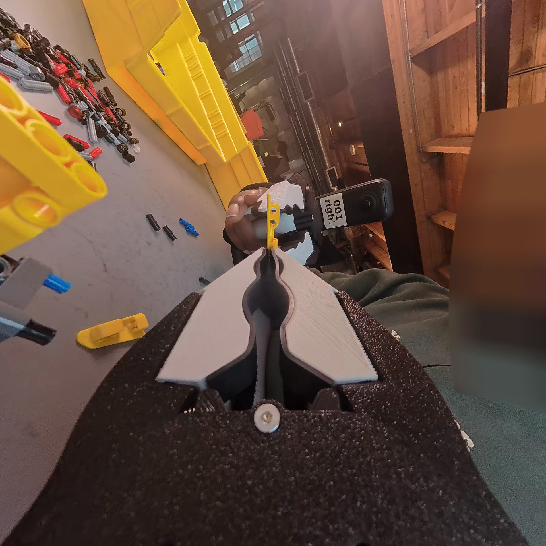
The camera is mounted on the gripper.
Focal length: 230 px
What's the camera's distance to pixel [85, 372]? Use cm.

Around 10.8 cm.

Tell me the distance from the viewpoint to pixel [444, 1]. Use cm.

Somewhere near 253.3 cm.

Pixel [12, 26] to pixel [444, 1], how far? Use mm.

Around 4249 mm.

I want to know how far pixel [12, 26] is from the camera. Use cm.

I'd say 14.8 cm.

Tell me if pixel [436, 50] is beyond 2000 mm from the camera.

yep

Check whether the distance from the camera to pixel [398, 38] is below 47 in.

nope

